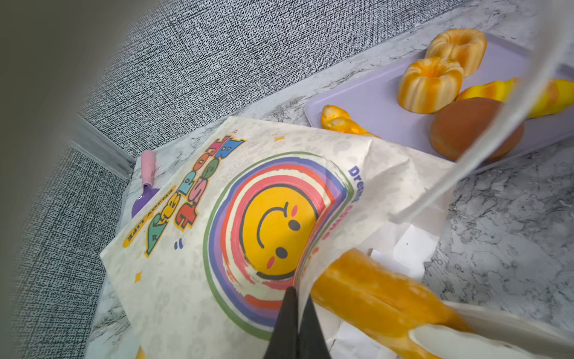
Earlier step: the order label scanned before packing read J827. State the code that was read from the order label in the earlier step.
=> J827
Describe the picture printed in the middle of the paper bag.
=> It is a yellow smiley face with pink cheeks, surrounded by colourful rings.
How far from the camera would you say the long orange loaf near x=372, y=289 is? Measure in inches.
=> 5.5
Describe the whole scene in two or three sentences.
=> A cream paper bag with a colourful printed design lies on a grey marbled surface, with a long orange bread-like item at its opening. Behind it, a light purple tray holds several bread and pastry items that look like toys. A dark gripper reaches in from the bottom edge, and a grey woven-textured surface fills the upper left.
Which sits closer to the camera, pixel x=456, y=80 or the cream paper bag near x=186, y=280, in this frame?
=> cream paper bag near x=186, y=280
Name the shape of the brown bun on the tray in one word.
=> Round
